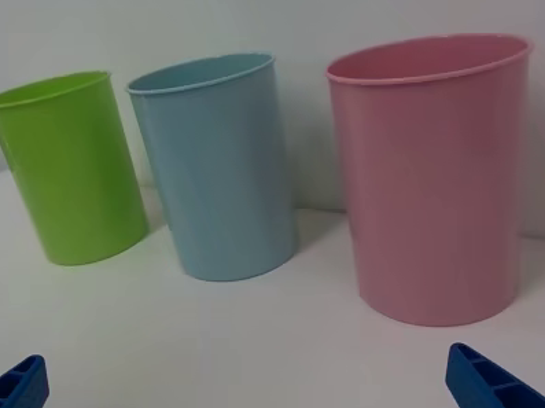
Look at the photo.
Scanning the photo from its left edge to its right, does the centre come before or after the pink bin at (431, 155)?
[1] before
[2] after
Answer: [1]
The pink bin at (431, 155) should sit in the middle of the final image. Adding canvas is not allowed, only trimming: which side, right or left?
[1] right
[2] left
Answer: [2]
